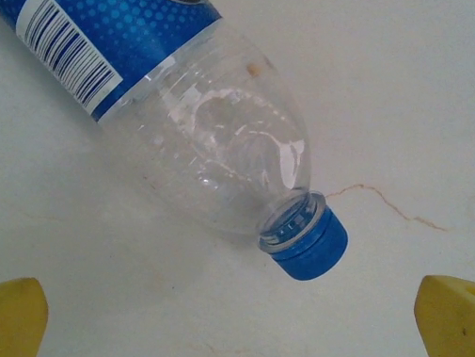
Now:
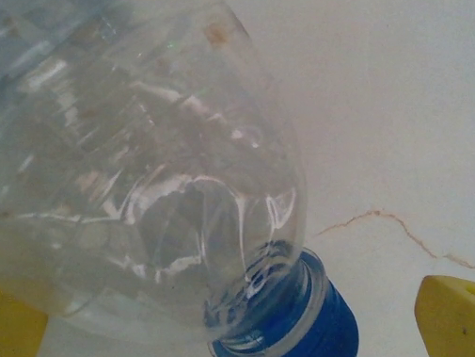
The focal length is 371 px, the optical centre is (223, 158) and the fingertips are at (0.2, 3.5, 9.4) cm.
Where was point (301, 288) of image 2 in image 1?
[310, 207]
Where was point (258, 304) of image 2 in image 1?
[282, 215]
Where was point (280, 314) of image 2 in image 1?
[297, 221]
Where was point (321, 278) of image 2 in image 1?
[322, 203]
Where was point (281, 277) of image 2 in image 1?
[298, 200]
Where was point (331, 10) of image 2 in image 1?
[320, 53]
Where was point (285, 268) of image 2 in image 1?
[301, 196]
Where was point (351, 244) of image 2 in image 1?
[344, 205]
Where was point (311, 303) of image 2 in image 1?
[316, 214]
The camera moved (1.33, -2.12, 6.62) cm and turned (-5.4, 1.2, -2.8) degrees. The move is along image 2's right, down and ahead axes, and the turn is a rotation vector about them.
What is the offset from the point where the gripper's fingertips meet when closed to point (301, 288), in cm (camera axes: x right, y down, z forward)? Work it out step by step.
Match in image 1: (310, 207)
Lens distortion: small
Corrected for the turn = (310, 207) rotated by (5.4, -1.2, 2.8) degrees = (300, 176)
Disparity in y = 176 − 288 = -112 px
Pixels from centre = 176 − 158 = 18 px
Depth = (focal length × move down − pixels from centre × move ahead) ÷ disparity = (371 × (-2.12) − 18 × 6.62) ÷ (-112) = (-786.52 − 119.16) ÷ (-112) = -905.68 ÷ (-112) = 8.1 cm
Right of the camera = (x − centre x) × depth ÷ focal length = (301 − 223) × 8.1 ÷ 371 = 1.7 cm
Down from the camera = (y − centre y) × depth ÷ focal length = (288 − 158) × 8.1 ÷ 371 = 2.8 cm
From the fingertips = (right, down, depth) − fingertips = (1.7, 2.8, 8.1) − (0.2, 3.5, 9.4) = (1.5, -0.7, -1.3) cm
Would closing now pinch that exact spot? maybe
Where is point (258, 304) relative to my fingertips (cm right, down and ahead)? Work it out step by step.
Match in image 1: (282, 215)
Lens distortion: small
Corrected for the turn = (282, 215) rotated by (5.4, -1.2, 2.8) degrees = (272, 182)
Disparity in y = 182 − 304 = -122 px
Pixels from centre = 182 − 158 = 24 px
Depth = (focal length × move down − pixels from centre × move ahead) ÷ disparity = (371 × (-2.12) − 24 × 6.62) ÷ (-122) = (-786.52 − 158.88) ÷ (-122) = -945.4 ÷ (-122) = 7.7 cm
Right of the camera = (x − centre x) × depth ÷ focal length = (258 − 223) × 7.7 ÷ 371 = 0.7 cm
Down from the camera = (y − centre y) × depth ÷ focal length = (304 − 158) × 7.7 ÷ 371 = 3.0 cm
From the fingertips = (right, down, depth) − fingertips = (0.7, 3.0, 7.7) − (0.2, 3.5, 9.4) = (0.5, -0.5, -1.7) cm
Would closing now pinch that exact spot? maybe
